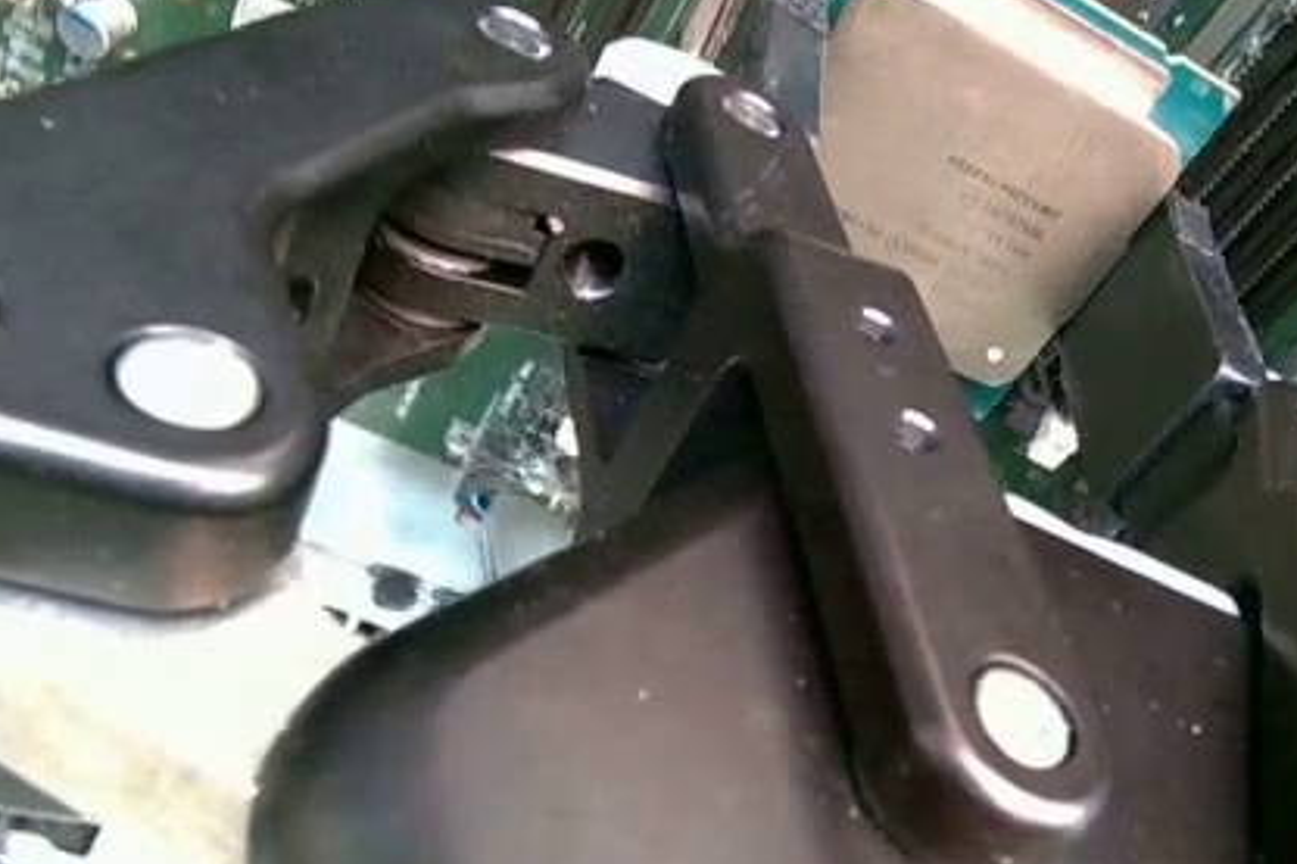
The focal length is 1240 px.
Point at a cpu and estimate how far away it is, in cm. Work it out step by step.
Pixel: (1011, 110)
Endpoints: (821, 52), (1122, 247)
Size in the image = √((1122 − 821)² + (247 − 52)²) = 359 px
Real size ≈ 4.7 cm
Distance from the camera = focal length × real size / size in the image = 1240 × 4.7 / 359 = 16.2 cm
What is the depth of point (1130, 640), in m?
0.096
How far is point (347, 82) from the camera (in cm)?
9.6
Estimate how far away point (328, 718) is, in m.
0.065
